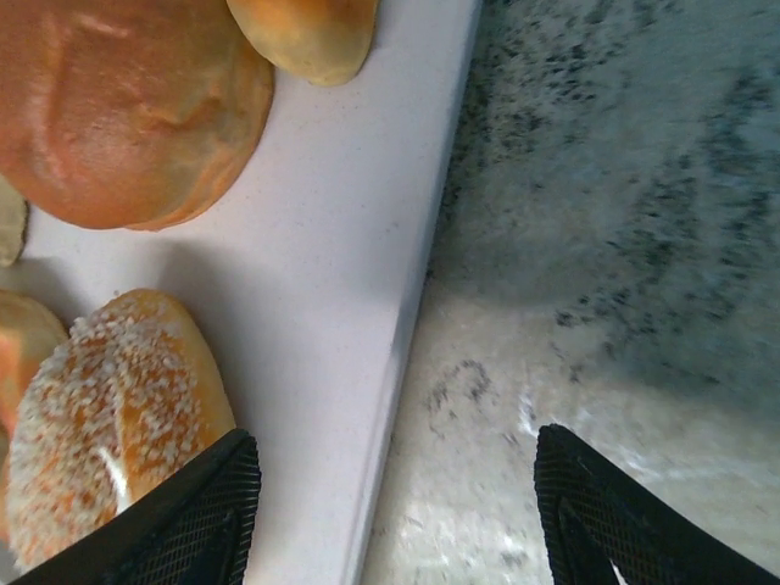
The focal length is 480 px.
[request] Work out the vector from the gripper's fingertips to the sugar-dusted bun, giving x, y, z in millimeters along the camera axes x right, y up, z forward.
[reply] (-76, -3, 28)
